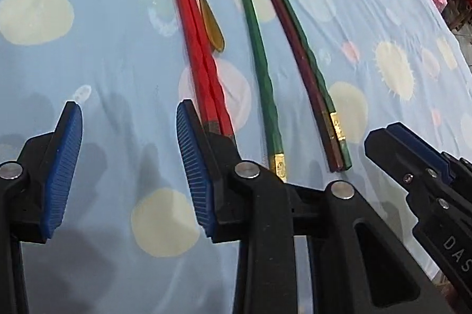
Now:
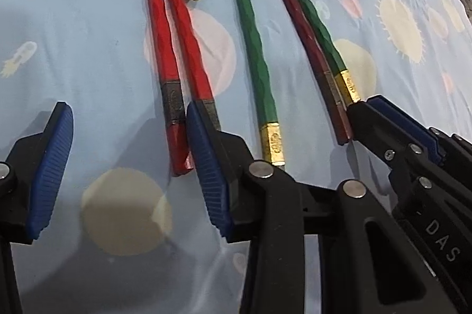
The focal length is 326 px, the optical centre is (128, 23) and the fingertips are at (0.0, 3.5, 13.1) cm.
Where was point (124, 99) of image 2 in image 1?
[164, 135]
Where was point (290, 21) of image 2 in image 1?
[297, 68]
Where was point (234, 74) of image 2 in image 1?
[250, 113]
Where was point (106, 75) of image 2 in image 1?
[149, 115]
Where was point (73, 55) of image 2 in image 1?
[122, 99]
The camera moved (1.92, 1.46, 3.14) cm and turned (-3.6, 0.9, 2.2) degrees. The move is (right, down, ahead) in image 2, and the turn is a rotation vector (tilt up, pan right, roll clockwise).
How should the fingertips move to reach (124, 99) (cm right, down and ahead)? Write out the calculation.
In image 1: (164, 135)
Lens distortion: small
Corrected for the turn = (164, 135) rotated by (3.6, -0.9, -2.2) degrees = (162, 111)
Disparity in x = 162 - 124 = 38 px
Pixels from centre = 162 - 128 = 34 px
Depth = (focal length * move right - pixels from centre * move ahead) / disparity = (326 * 1.92 - 34 * 3.14) / 38 = (625.92 - 106.76) / 38 = 519.16 / 38 = 13.7 cm
Right of the camera = (x - centre x) * depth / focal length = (124 - 128) * 13.7 / 326 = -0.2 cm
Down from the camera = (y - centre y) * depth / focal length = (99 - 23) * 13.7 / 326 = 3.2 cm
Offset = (right, down, depth) - fingertips = (-0.2, 3.2, 13.7) - (0.0, 3.5, 13.1) = (-0.2, -0.3, 0.6) cm
Would closing now pinch that exact spot? maybe
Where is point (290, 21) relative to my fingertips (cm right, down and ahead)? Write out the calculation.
In image 1: (297, 68)
Lens distortion: too large to triangulate
Depth by eye ≈ 17.3 cm
Right of the camera ≈ 9.5 cm
Down from the camera ≈ -0.1 cm
Offset = (right, down, depth) - fingertips = (9.5, -0.1, 17.3) - (0.0, 3.5, 13.1) = (9.5, -3.6, 4.2) cm
Would closing now pinch that exact spot? no
